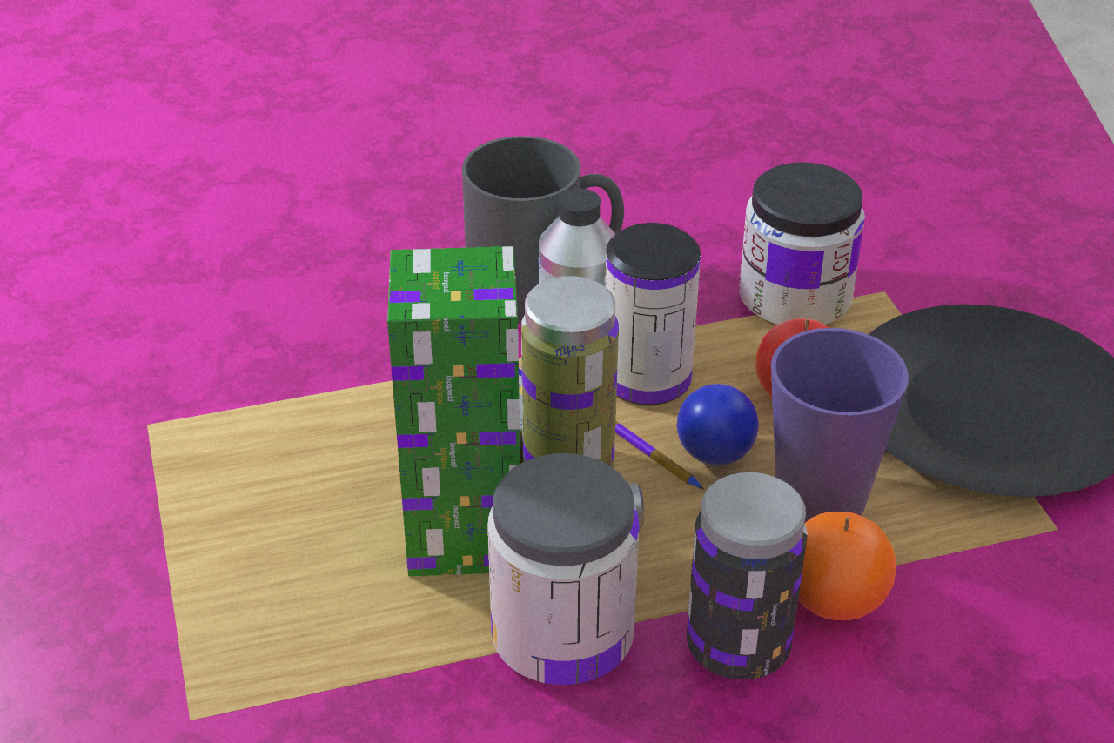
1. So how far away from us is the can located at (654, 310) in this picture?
1.140 meters or so.
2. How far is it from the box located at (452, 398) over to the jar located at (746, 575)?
That's roughly 0.201 meters.
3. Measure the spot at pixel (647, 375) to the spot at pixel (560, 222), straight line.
Somewhere around 0.128 meters.
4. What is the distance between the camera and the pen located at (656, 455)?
The depth is 1.151 meters.
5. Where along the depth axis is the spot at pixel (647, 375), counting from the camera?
Roughly 1.179 meters.
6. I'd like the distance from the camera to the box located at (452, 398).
0.974 meters, roughly.
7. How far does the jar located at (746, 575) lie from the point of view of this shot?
Looks like 0.940 meters.
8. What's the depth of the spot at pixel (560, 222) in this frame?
I'd estimate 1.189 meters.
